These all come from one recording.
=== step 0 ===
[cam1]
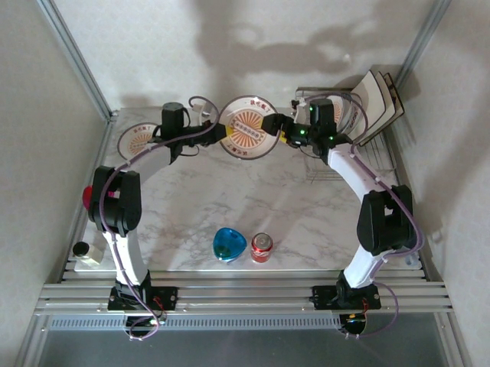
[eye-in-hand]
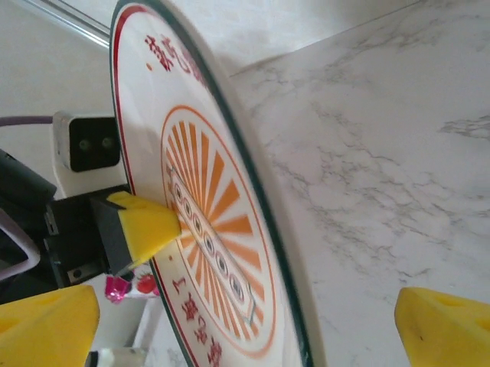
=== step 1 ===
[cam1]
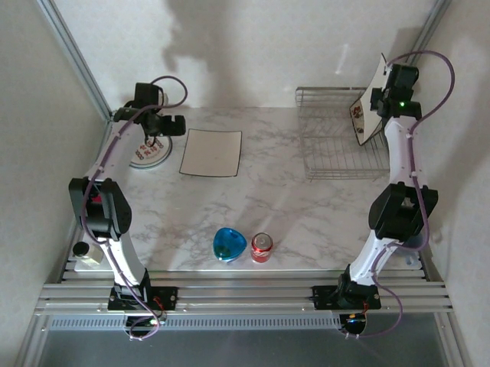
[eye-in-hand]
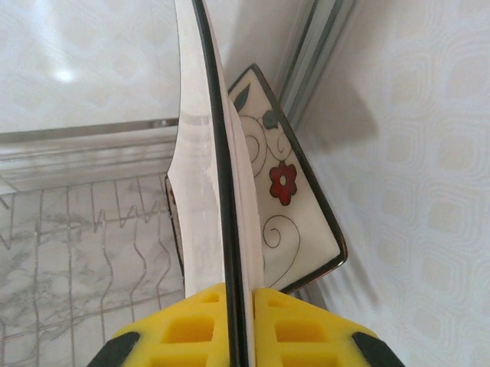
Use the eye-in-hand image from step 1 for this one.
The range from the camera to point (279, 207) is 0.26m.
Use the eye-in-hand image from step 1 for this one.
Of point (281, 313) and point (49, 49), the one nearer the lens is point (281, 313).
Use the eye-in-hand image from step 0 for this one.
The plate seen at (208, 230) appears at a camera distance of 0.14m.
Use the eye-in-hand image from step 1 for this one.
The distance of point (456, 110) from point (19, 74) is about 0.36m.
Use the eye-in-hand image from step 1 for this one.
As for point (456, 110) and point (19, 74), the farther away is point (19, 74).
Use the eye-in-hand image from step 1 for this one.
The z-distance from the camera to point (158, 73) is 0.31m.
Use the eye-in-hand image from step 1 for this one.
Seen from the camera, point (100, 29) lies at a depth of 0.26m.
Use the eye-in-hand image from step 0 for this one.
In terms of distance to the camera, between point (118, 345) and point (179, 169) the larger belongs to point (118, 345).
